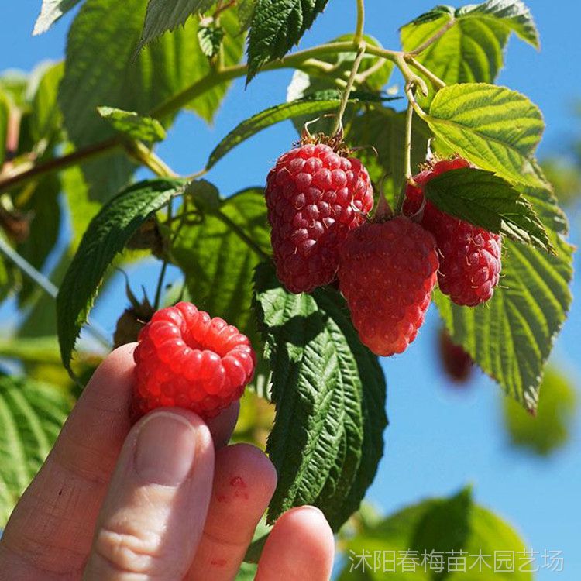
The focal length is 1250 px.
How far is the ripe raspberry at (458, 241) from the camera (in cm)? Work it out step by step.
Endpoints: (428, 161), (488, 300)
Physical span: about 3.2 cm
Span in the image = sqrt((488 - 428)^2 + (300 - 161)^2) = 151 px
Distance from the camera = focal length * physical span / span in the image = 1250 * 3.2 / 151 = 26.5 cm
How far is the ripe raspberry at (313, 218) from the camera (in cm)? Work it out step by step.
Endpoints: (311, 143), (311, 291)
Physical span: about 3.1 cm
Span in the image = 291 - 143 = 148 px
Distance from the camera = focal length * physical span / span in the image = 1250 * 3.1 / 148 = 26.2 cm
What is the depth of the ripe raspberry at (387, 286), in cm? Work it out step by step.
Endpoints: (387, 219), (387, 357)
Physical span: about 2.8 cm
Span in the image = 357 - 219 = 138 px
Distance from the camera = focal length * physical span / span in the image = 1250 * 2.8 / 138 = 25.4 cm
